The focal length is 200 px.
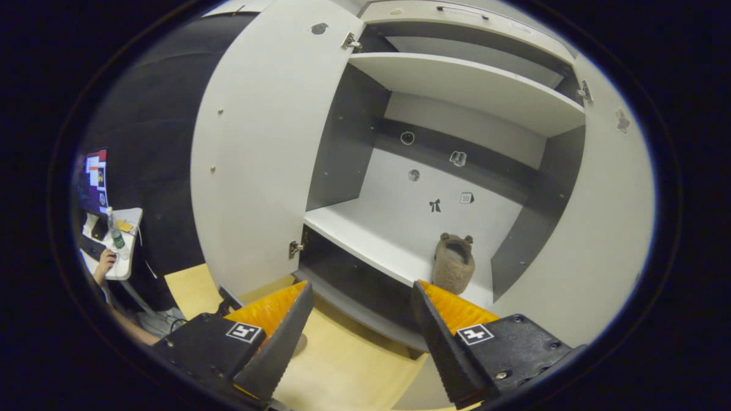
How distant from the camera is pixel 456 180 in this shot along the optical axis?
1.684 feet

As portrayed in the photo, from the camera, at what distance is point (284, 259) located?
45.4 centimetres

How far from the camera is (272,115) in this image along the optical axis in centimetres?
27.1

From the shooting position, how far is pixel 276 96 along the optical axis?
25.4 cm

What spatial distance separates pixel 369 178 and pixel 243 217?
44.7cm

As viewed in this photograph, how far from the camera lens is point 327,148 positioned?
43.7cm

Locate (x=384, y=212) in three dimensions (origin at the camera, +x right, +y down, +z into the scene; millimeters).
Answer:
(64, 27, 648)

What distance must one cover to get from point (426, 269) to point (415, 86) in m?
0.511

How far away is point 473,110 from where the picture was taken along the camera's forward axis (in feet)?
1.431

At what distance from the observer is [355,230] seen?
1.521 ft

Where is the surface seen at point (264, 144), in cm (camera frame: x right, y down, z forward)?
(-17.1, -12.0, 28.7)

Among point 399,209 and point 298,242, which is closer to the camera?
point 298,242

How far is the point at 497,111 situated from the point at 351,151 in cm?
42.6

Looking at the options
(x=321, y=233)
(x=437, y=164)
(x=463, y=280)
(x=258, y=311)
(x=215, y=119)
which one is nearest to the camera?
(x=258, y=311)

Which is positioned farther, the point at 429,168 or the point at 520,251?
the point at 429,168

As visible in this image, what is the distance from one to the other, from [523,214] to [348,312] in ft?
1.730

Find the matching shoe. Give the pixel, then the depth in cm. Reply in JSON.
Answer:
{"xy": [453, 262], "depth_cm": 27.2}

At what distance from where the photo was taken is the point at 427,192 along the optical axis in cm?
56.7
